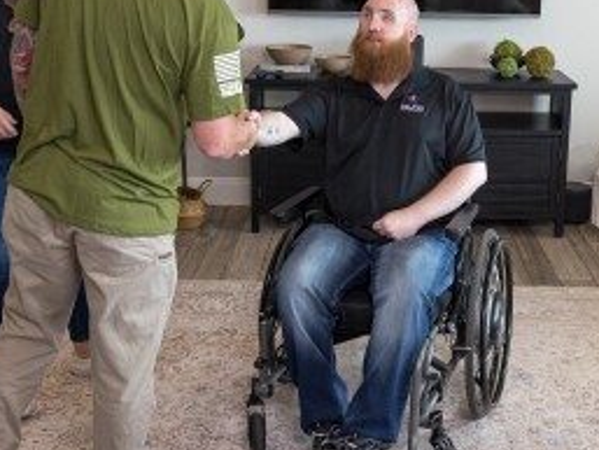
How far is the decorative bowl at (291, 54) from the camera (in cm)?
396.3
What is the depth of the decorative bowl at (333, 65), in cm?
395.1
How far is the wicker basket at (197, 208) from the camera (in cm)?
403.9
